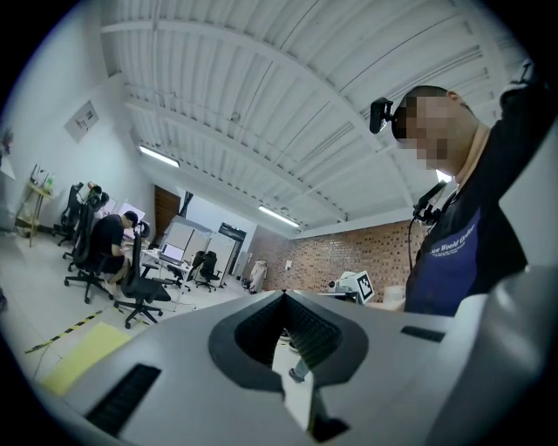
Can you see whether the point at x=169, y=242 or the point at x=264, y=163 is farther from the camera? point at x=169, y=242
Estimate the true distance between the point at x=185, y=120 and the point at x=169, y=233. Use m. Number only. 3.64
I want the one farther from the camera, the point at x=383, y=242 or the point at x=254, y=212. point at x=254, y=212
